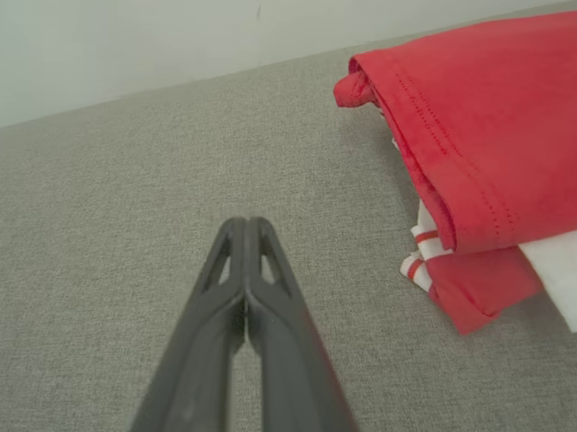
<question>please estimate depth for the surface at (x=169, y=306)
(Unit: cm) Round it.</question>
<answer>22 centimeters</answer>
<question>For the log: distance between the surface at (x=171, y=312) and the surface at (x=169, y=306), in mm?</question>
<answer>4 millimeters</answer>
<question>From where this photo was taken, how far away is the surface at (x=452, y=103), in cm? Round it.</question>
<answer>20 centimeters</answer>
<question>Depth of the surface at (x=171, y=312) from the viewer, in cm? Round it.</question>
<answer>22 centimeters</answer>
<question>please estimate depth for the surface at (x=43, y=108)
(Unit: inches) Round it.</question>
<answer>24 inches</answer>
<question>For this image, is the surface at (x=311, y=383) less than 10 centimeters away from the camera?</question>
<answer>Yes</answer>
